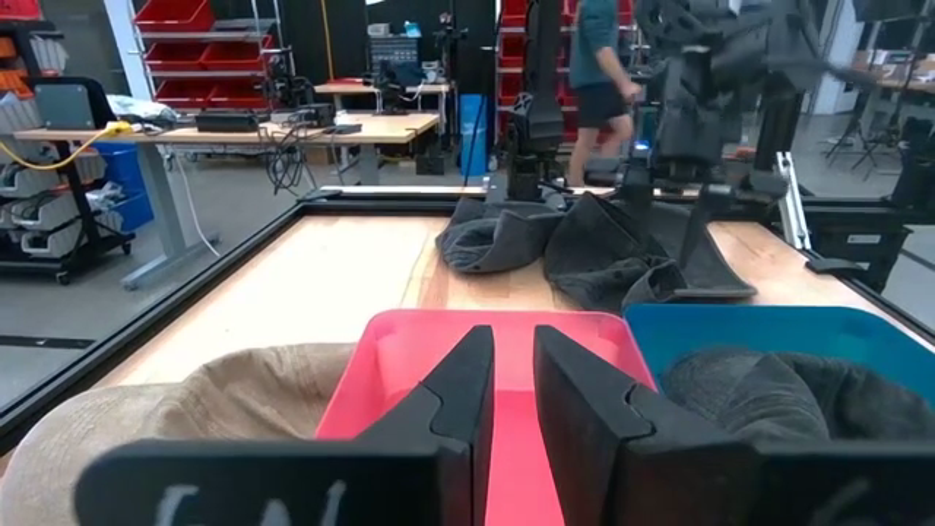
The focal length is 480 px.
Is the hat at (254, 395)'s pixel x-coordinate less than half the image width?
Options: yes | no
yes
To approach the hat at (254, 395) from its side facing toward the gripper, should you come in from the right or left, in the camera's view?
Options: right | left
right
